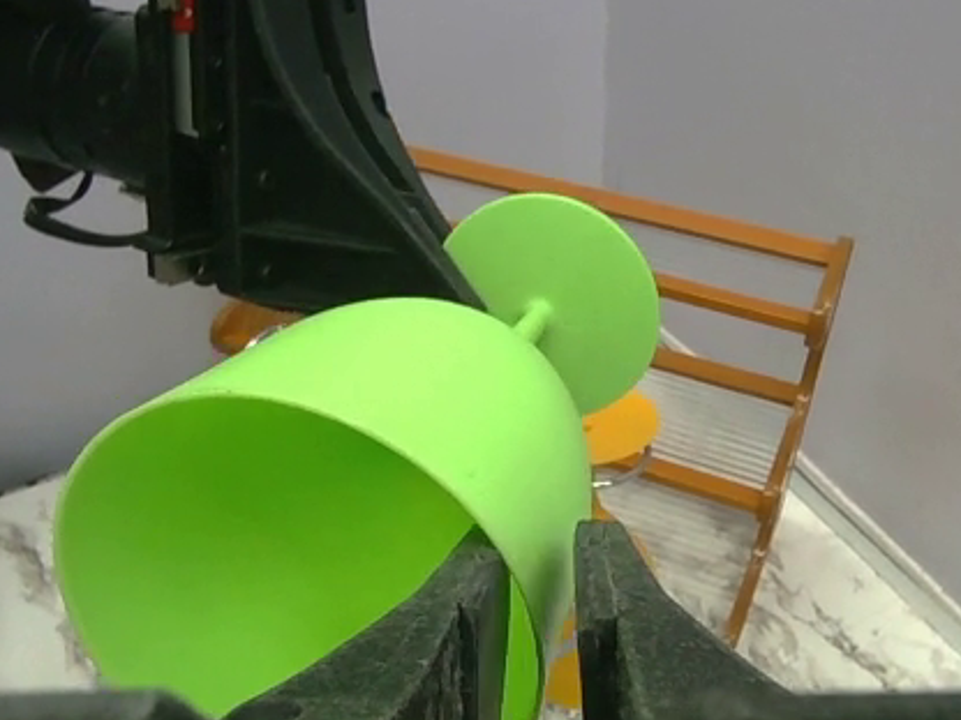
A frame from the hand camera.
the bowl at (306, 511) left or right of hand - Left
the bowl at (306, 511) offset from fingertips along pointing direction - 28 mm
